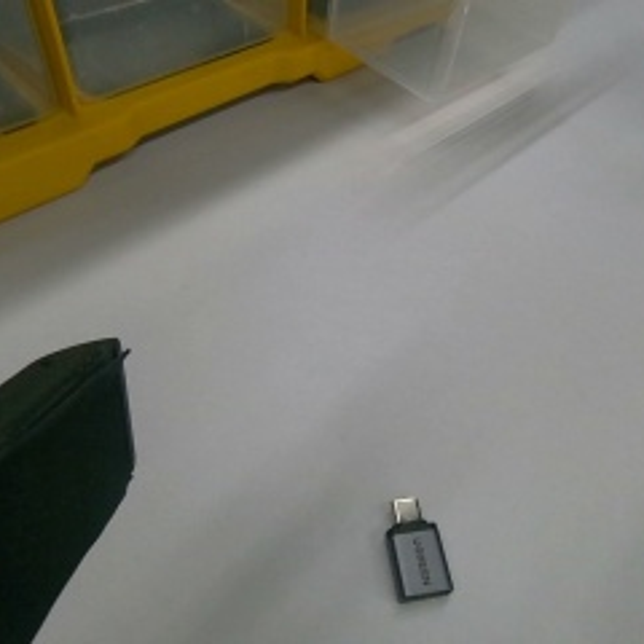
max dimension of the small dark adapter (m): 0.03
range to the small dark adapter (m): 0.16
